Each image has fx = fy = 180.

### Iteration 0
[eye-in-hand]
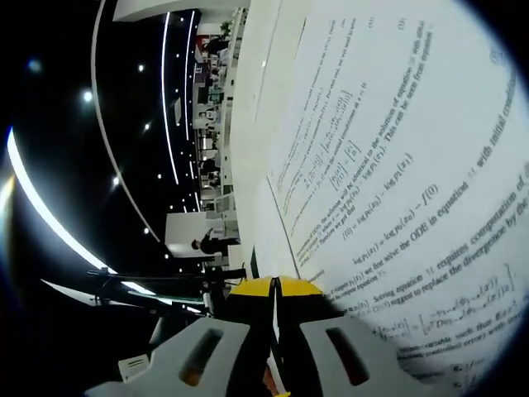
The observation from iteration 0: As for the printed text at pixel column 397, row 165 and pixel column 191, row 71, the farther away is pixel column 191, row 71.
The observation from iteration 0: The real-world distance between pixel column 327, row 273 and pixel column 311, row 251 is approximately 17mm.

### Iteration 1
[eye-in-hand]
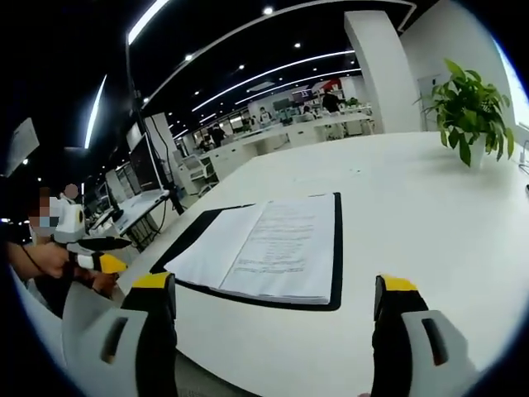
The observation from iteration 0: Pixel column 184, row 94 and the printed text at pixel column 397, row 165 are 6653mm apart.
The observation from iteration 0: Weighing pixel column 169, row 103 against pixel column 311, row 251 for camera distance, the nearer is pixel column 311, row 251.
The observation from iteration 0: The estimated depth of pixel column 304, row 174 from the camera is 98mm.
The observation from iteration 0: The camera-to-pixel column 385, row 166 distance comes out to 46mm.
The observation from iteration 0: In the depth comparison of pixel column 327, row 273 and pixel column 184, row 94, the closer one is pixel column 327, row 273.
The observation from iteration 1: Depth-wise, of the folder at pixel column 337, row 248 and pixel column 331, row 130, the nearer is the folder at pixel column 337, row 248.
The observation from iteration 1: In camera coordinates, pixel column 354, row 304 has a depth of 181mm.
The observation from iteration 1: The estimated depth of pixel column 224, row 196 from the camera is 714mm.
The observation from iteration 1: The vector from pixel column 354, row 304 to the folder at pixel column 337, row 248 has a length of 112mm.
